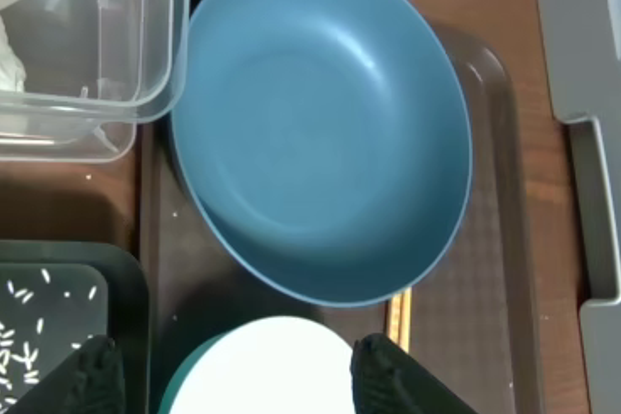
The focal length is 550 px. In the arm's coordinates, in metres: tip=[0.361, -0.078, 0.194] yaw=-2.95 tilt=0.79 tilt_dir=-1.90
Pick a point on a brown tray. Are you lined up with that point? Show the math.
Brown tray: pixel (475, 315)
Going straight down, the gripper lands at: (47, 313)
Gap right in the picture ≈ 0.295 m
Gap up in the picture ≈ -0.004 m
Picture right, in the arm's axes = (cos(yaw), sin(yaw)) = (cos(-2.95), sin(-2.95)) = (-0.982, -0.190)
Picture up, in the arm's axes = (-sin(yaw), cos(yaw)) = (0.190, -0.982)
Move = gap right * picture right + gap up * picture up = 0.295 * (-0.982, -0.190) + (-0.004) * (0.190, -0.982) = (-0.290, -0.052) m
Target = tip + move = (0.361, -0.078) + (-0.290, -0.052) = (0.071, -0.130) m
Length of the move = sqrt((-0.290)^2 + (-0.052)^2) = 0.295 m
Lined up (within 0.02 m)? 0.295 >= 0.02, so no
